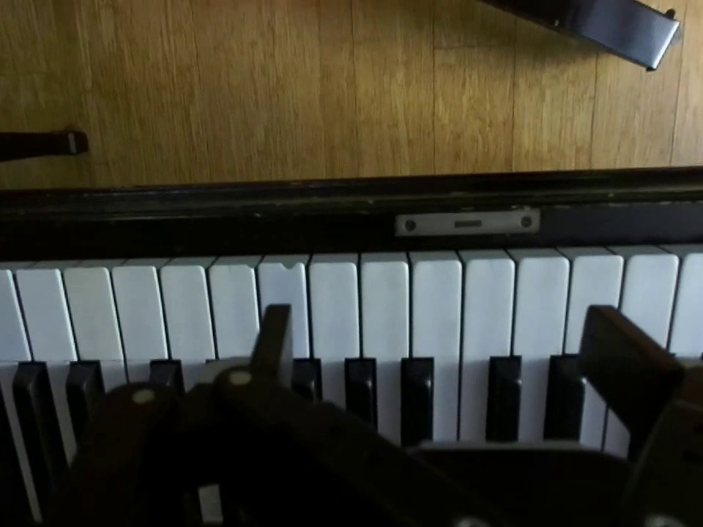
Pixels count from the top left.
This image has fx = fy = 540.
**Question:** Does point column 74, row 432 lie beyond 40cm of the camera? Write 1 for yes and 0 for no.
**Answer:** 0

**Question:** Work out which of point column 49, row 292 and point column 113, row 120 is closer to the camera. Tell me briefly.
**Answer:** Point column 49, row 292, it seems.

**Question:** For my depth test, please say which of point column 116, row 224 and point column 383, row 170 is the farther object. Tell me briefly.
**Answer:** Point column 383, row 170 is the farther one.

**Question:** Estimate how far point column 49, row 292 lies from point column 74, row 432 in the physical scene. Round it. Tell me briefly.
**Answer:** It's about 7cm.

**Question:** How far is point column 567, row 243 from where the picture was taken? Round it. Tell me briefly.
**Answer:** Estimated at 26cm.

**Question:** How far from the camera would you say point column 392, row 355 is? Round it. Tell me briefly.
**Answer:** Around 26cm.

